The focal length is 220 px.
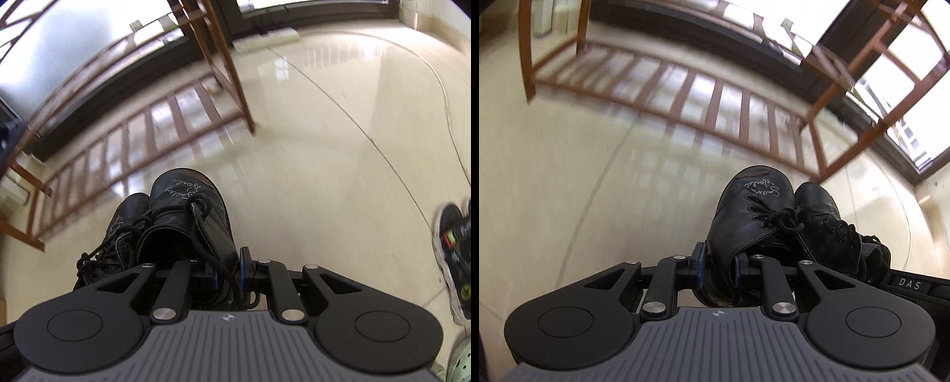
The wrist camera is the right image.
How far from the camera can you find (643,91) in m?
0.380

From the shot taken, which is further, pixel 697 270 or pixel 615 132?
pixel 615 132

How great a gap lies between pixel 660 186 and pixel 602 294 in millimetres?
300

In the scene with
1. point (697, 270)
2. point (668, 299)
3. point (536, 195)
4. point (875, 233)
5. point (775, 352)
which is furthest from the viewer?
point (875, 233)

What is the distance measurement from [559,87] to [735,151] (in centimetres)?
39.3

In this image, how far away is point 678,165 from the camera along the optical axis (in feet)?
1.275

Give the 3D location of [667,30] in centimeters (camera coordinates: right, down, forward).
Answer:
(-18.4, -56.7, 60.1)

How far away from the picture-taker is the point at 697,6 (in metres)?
0.208

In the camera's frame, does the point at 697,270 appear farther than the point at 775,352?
Yes

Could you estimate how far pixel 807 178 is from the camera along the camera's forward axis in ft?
1.688

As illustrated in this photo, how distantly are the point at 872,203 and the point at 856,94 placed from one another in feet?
1.627

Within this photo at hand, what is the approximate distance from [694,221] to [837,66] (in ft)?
1.439

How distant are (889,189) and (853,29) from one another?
26.44 inches

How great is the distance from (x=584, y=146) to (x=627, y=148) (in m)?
0.082

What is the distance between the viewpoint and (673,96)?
0.475 m

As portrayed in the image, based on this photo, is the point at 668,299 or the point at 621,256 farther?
the point at 621,256

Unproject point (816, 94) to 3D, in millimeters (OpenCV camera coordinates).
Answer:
(367, -376, 727)

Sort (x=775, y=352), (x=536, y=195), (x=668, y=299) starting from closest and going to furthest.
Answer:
(x=775, y=352) < (x=668, y=299) < (x=536, y=195)

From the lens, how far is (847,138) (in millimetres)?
749

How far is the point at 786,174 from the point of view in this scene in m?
0.494

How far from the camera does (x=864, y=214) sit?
57.3 centimetres

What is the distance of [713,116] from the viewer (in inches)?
16.33

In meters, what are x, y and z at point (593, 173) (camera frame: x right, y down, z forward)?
(-0.204, -0.032, 0.314)
